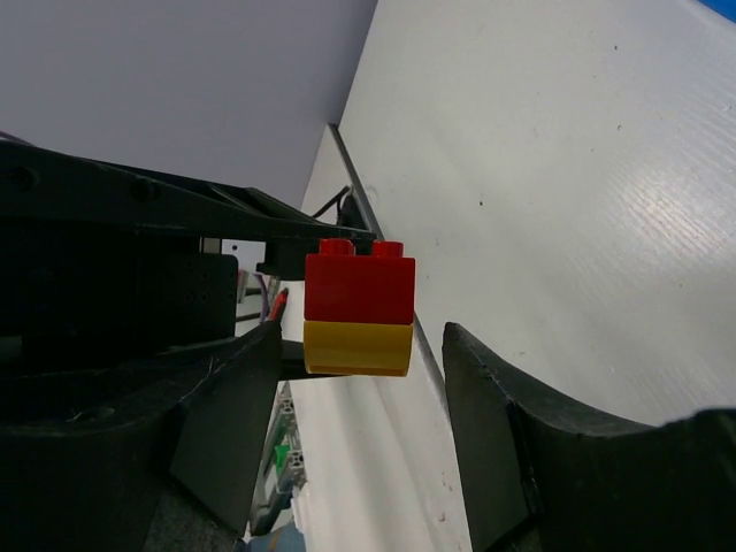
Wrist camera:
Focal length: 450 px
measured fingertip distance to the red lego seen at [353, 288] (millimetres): 33
